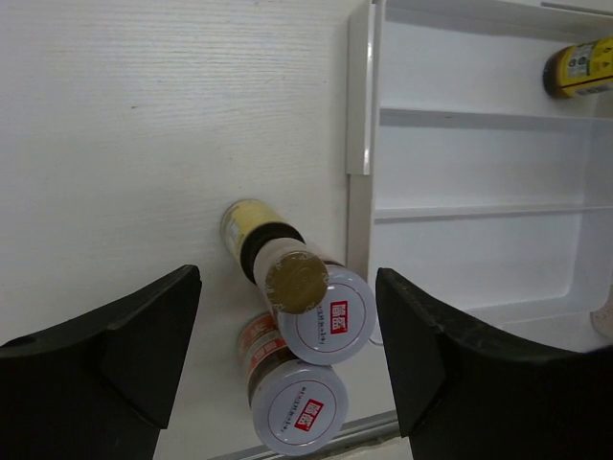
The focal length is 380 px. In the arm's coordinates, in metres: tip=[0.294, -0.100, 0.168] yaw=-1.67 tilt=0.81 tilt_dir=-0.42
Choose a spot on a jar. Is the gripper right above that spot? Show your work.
Jar: pixel (299, 402)
Where the gripper would land: (283, 273)
Error right in the picture ≈ 0.027 m
Error up in the picture ≈ -0.096 m
Picture right, in the arm's axes = (cos(yaw), sin(yaw)) = (cos(-1.67), sin(-1.67)) = (-0.099, -0.995)
Picture up, in the arm's axes = (-sin(yaw), cos(yaw)) = (0.995, -0.099)
Move = error right × picture right + error up × picture up = 0.027 × (-0.099, -0.995) + (-0.096) × (0.995, -0.099) = (-0.098, -0.017) m
New position = tip + move = (0.294, -0.100) + (-0.098, -0.017) = (0.196, -0.117) m
Length of the move = √((-0.098)² + (-0.017)²) = 0.099 m
Lined up (within 0.02 m)? 0.099 ≥ 0.02, so no
